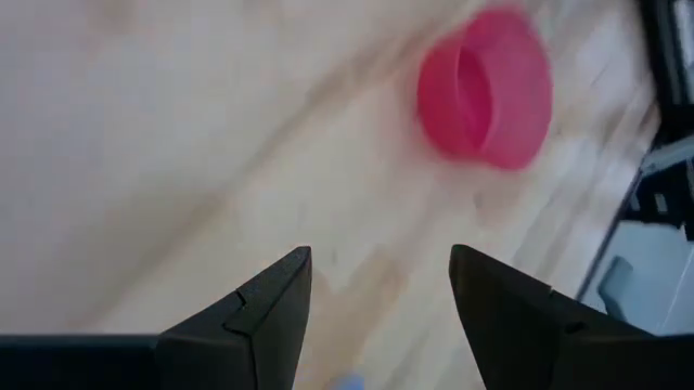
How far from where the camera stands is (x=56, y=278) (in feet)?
0.493

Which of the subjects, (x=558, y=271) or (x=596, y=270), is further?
(x=596, y=270)

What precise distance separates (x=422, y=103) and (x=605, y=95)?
0.328m

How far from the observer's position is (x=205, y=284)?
0.185m

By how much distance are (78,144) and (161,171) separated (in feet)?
0.111

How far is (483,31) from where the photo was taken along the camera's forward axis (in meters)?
0.263

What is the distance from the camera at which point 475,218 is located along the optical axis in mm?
308

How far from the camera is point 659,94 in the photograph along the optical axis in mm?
537

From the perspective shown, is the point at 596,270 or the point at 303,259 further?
the point at 596,270

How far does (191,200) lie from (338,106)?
106 mm

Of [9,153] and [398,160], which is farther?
[398,160]

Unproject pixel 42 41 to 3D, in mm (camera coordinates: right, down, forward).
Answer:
(-127, -65, 144)

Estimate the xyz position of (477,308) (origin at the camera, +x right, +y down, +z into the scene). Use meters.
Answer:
(0.032, 0.027, 0.088)

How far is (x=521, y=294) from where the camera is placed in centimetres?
7.2

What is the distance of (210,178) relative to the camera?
18.4 centimetres

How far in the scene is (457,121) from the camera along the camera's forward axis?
246mm

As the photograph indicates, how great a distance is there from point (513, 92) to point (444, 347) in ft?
0.742

